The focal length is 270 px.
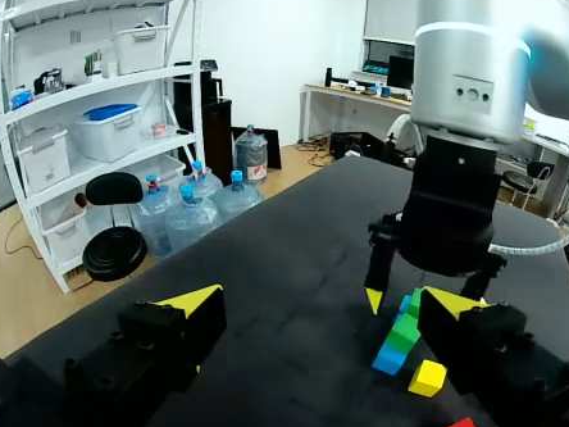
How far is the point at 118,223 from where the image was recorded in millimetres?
1202

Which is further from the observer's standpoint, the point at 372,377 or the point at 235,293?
the point at 235,293

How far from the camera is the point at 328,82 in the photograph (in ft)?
8.127

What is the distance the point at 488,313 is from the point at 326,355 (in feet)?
0.834

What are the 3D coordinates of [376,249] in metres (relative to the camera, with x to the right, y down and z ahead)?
(0.088, 0.036, 0.250)

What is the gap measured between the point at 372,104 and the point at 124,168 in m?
2.676

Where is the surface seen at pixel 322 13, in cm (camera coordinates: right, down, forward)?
(32.4, -205.2, 220.6)

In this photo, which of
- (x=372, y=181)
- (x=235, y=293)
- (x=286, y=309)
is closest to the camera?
(x=286, y=309)

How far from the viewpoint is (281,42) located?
6.944ft

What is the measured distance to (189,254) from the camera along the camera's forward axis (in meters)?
0.422

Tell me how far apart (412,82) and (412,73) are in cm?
9.5

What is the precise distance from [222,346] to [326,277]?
0.181 m

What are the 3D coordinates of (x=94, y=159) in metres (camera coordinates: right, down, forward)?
(-1.040, -0.257, 1.171)

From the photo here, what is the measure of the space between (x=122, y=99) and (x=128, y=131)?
0.472 m

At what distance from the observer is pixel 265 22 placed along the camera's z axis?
1907 millimetres

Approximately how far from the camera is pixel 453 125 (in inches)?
5.62

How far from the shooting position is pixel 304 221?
514mm

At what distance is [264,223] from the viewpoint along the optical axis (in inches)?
19.84

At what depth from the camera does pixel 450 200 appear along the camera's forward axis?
16.6 cm

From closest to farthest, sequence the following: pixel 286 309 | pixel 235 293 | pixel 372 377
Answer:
pixel 372 377 → pixel 286 309 → pixel 235 293

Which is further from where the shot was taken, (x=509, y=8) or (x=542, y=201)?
(x=542, y=201)

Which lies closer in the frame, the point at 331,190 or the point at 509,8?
the point at 509,8

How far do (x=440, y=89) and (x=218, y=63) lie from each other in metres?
2.114
